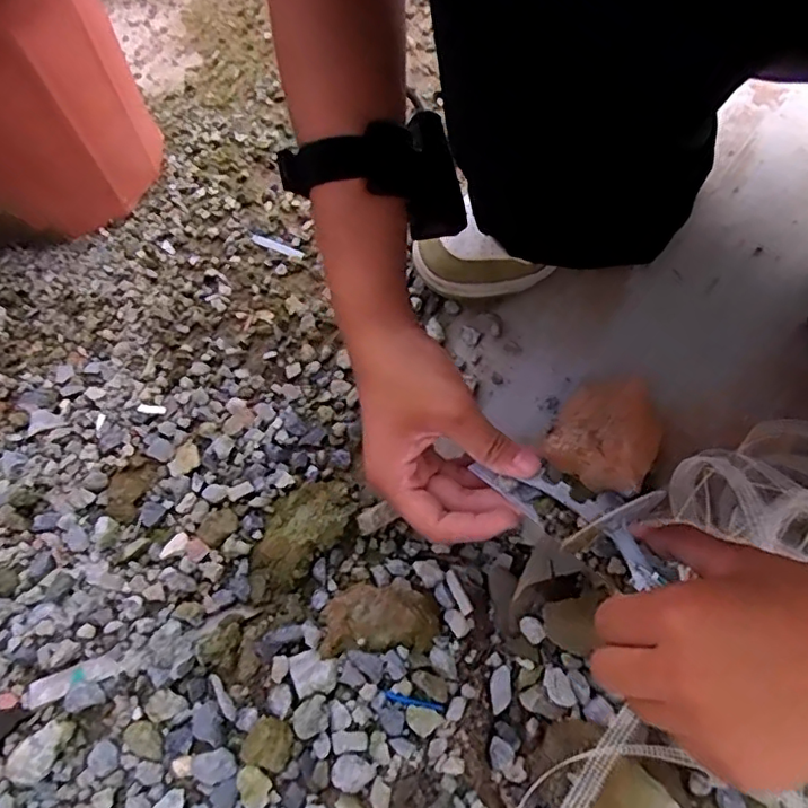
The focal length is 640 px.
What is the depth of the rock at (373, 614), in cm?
39.2
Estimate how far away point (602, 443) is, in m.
0.413
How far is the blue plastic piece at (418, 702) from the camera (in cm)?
36.4
